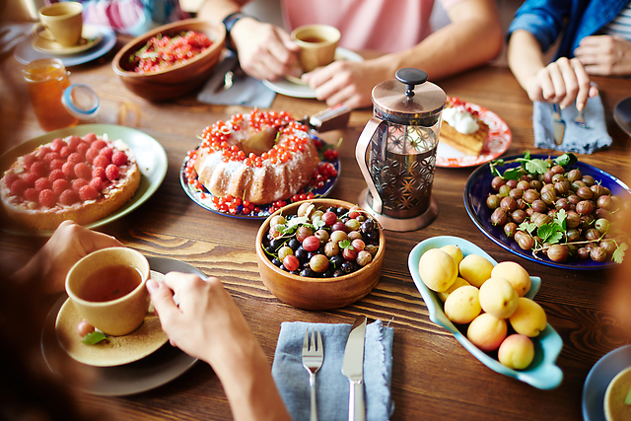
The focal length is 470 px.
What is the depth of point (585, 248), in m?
0.656
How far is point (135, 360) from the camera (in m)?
0.527
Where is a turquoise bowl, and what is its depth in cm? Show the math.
Location: (542, 342)
Endpoints: (412, 249), (558, 384)
Size in pixels = sqrt((558 - 412)^2 + (384 - 249)^2) = 199 px
Real size: about 21.7 cm
Depth = focal length * real size / size in pixels = 470 * 21.7 / 199 = 51.3 cm
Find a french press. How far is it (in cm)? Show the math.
Location: (400, 151)
Endpoints: (394, 230), (408, 68)
Size in pixels = sqrt((408 - 394)^2 + (230 - 68)^2) = 163 px
Real size: about 23.7 cm
Depth = focal length * real size / size in pixels = 470 * 23.7 / 163 = 68.3 cm
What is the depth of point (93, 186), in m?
0.745
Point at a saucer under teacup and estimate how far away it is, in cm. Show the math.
Location: (113, 343)
Endpoints: (59, 339), (167, 337)
Size in pixels = sqrt((167 - 59)^2 + (339 - 337)^2) = 108 px
Real size: about 12.4 cm
Depth = focal length * real size / size in pixels = 470 * 12.4 / 108 = 54.0 cm
